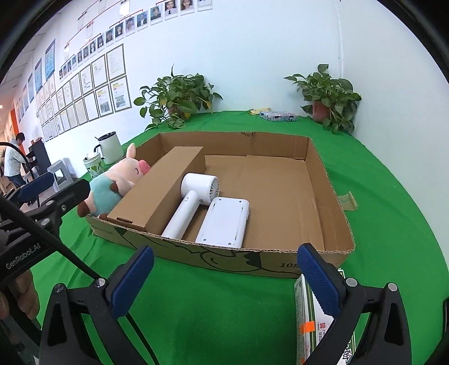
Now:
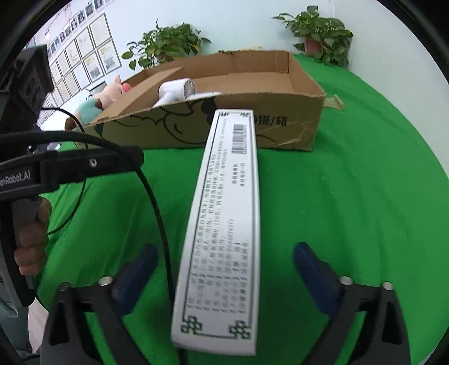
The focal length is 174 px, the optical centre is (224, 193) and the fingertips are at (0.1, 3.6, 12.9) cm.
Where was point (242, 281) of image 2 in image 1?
out of view
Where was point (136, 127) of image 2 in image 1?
[167, 248]
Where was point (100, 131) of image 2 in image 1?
[121, 232]
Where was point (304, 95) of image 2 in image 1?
[337, 252]
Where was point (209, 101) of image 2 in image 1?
[254, 254]
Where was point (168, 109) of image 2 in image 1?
[209, 249]
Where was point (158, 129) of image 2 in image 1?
[192, 256]
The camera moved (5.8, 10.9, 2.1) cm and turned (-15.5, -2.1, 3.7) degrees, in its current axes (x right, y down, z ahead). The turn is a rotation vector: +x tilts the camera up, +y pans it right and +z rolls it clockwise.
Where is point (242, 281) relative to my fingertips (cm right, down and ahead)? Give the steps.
Same point in image 1: out of view, so can't triangulate
Estimated depth ≈ 7.3 cm
Right of the camera ≈ 0.8 cm
Down from the camera ≈ 4.1 cm
Offset = (right, down, depth) - fingertips = (0.8, 4.1, 7.3) - (0.1, 3.6, 12.9) = (0.7, 0.5, -5.6) cm
Would closing now pinch that exact spot? no
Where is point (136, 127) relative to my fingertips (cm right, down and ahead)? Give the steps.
Same point in image 1: (167, 248)
Lens distortion: too large to triangulate
Estimated depth ≈ 20.9 cm
Right of the camera ≈ -12.4 cm
Down from the camera ≈ -9.3 cm
Offset = (right, down, depth) - fingertips = (-12.4, -9.3, 20.9) - (0.1, 3.6, 12.9) = (-12.5, -12.9, 8.0) cm
Would closing now pinch that exact spot? no
